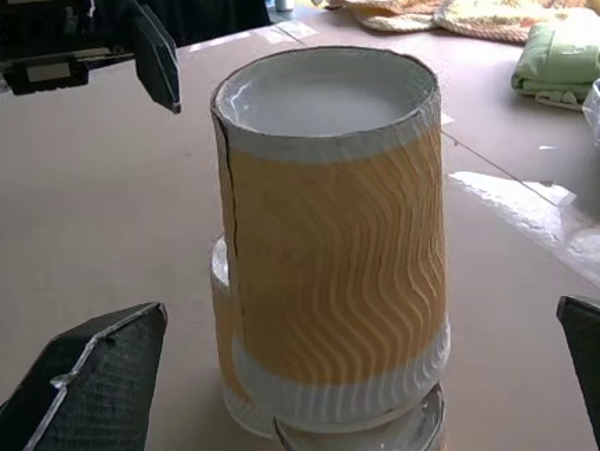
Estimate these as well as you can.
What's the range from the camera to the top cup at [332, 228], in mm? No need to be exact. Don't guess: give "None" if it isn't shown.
120mm
